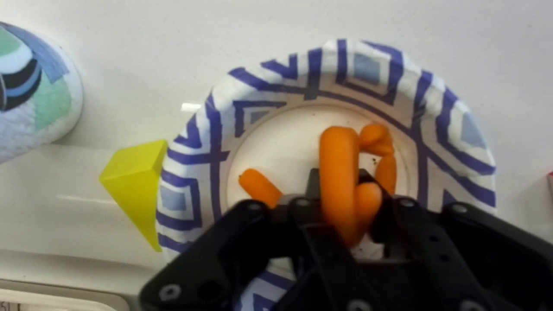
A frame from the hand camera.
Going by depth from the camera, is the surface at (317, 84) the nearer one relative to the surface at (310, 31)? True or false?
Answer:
True
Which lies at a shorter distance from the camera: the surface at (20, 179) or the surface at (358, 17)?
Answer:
The surface at (358, 17)
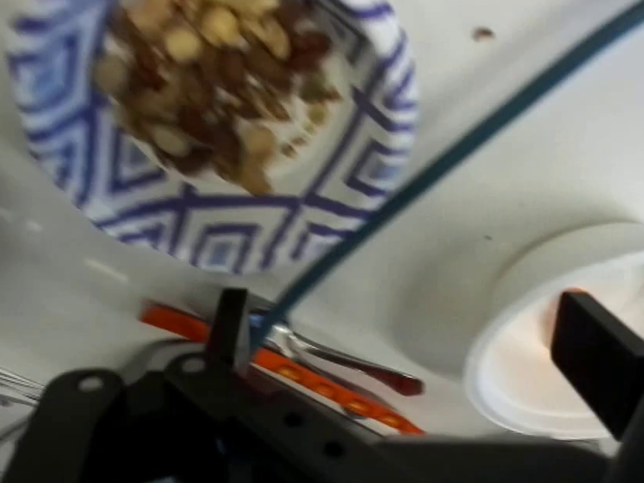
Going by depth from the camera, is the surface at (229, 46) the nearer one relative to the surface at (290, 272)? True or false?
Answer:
True
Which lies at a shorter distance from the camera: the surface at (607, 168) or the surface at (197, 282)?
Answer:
The surface at (607, 168)
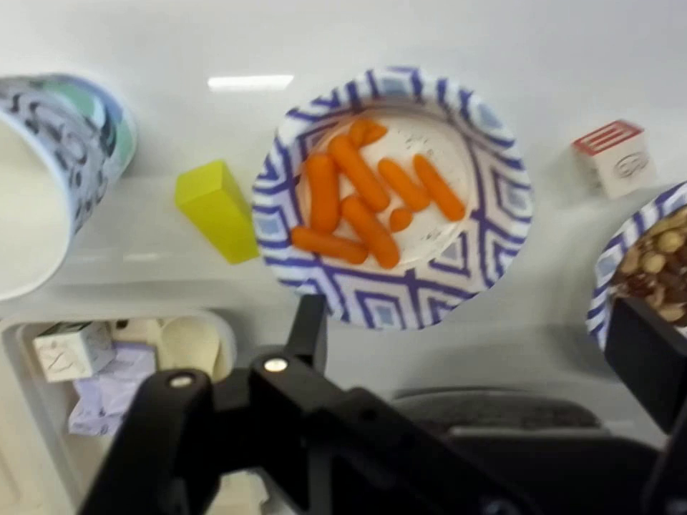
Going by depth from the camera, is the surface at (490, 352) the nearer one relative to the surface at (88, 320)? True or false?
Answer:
False
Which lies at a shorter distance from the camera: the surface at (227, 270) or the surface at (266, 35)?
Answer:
The surface at (266, 35)
